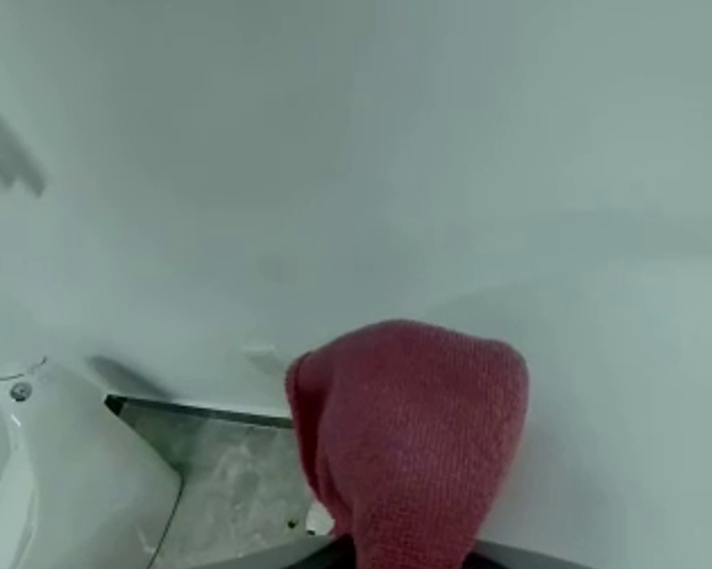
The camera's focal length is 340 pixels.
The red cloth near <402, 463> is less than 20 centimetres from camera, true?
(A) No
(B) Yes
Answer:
B
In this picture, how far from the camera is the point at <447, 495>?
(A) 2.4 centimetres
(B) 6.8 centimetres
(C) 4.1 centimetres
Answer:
B
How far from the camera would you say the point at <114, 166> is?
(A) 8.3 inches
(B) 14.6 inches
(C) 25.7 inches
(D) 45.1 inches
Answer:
B
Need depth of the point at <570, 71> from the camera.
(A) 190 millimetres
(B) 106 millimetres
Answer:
A
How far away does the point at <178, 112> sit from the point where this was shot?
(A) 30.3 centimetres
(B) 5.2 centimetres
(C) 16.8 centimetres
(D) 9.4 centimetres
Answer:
A
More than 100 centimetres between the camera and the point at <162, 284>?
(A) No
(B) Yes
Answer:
A
